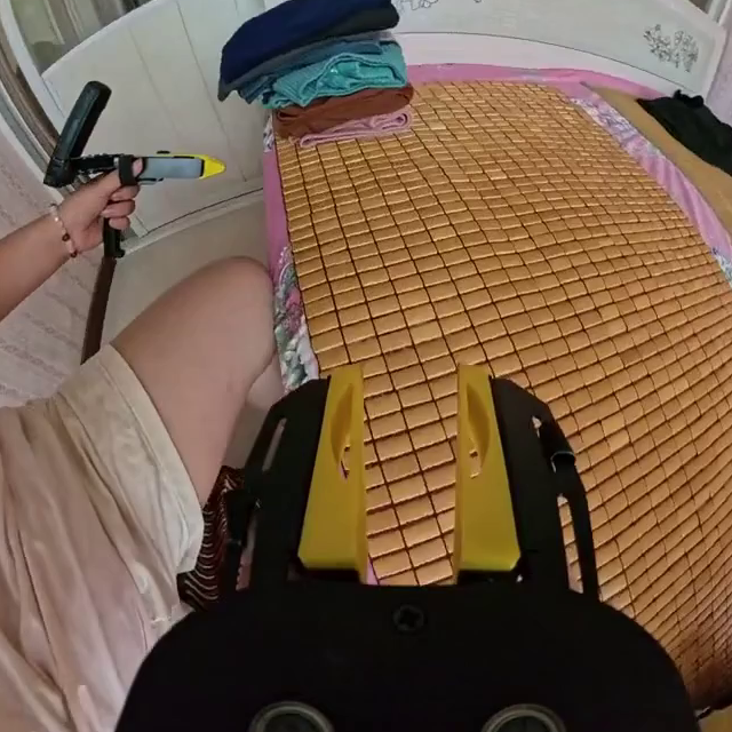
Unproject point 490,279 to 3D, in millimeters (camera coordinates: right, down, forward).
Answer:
(136, -97, 330)

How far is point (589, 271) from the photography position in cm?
31.8

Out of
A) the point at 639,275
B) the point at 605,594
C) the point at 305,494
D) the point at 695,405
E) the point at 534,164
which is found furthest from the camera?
the point at 534,164

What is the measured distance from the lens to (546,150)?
40.5 centimetres

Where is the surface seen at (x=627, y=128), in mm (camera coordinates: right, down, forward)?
(546, -528, 426)

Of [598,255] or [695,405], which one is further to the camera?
[598,255]

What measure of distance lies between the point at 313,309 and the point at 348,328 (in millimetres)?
47

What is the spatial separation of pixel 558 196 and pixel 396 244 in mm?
256

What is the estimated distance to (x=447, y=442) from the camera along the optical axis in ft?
0.93

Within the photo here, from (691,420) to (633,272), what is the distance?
203 millimetres

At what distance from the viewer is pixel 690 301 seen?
28.7cm

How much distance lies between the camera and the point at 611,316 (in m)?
0.30

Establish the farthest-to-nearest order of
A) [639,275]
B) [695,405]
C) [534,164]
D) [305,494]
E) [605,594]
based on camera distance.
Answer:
[534,164]
[639,275]
[695,405]
[605,594]
[305,494]

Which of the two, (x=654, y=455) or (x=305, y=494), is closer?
(x=305, y=494)

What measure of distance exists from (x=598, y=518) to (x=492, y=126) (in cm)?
60.3

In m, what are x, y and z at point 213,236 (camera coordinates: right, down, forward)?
(-0.547, -0.449, 1.022)

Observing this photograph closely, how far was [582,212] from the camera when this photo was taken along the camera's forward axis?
35.2cm

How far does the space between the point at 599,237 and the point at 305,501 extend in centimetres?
46.8

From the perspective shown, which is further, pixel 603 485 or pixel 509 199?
pixel 509 199

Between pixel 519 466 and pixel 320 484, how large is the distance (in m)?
0.05

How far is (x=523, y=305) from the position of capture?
12.34 inches

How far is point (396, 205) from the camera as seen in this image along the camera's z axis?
1.260 ft

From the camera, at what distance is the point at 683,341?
27.3 cm
